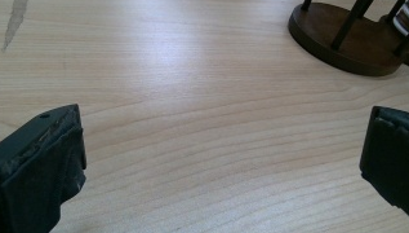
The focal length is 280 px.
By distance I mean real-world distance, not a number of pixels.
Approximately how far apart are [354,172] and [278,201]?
2.18 inches

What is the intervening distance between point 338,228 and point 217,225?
0.060 metres

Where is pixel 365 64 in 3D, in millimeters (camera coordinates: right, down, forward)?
(131, -43, 231)

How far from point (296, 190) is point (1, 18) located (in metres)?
0.220

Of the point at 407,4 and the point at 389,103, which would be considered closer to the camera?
the point at 389,103

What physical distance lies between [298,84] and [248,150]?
0.270ft

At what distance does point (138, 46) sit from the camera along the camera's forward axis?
0.200 metres

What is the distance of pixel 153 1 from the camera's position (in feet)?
0.821

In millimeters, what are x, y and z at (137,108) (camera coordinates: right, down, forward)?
(-39, -5, 159)

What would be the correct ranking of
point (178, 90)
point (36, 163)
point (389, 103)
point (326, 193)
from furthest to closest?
point (389, 103) > point (178, 90) > point (326, 193) > point (36, 163)

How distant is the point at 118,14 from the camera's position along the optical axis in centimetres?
22.3

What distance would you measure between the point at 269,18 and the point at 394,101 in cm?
13.2

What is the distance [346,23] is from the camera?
0.221 meters

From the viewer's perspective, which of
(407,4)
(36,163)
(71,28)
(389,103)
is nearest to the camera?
(36,163)

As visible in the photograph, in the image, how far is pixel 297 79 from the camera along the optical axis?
0.215 metres

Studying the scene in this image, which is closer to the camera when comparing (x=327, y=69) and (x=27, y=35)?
(x=27, y=35)

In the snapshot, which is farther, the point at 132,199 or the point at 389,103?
the point at 389,103

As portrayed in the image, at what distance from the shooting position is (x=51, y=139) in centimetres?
6.9

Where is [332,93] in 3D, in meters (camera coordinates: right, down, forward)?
(0.095, -0.017, 0.211)

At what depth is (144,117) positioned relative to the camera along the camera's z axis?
156mm

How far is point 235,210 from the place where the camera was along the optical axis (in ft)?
0.427

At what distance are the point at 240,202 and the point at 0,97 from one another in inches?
5.31

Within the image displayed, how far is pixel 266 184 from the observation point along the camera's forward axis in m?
0.144
